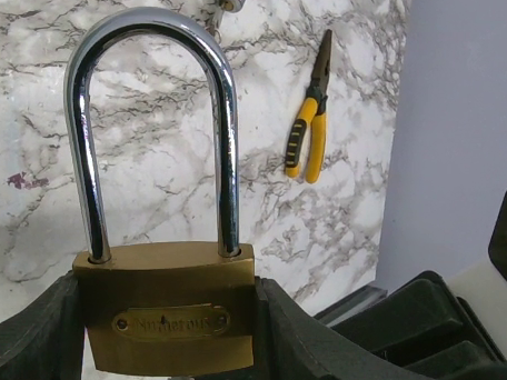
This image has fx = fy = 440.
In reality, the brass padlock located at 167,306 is 47 mm wide.
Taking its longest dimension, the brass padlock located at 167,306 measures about 113 mm.
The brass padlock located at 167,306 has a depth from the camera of 138 mm.
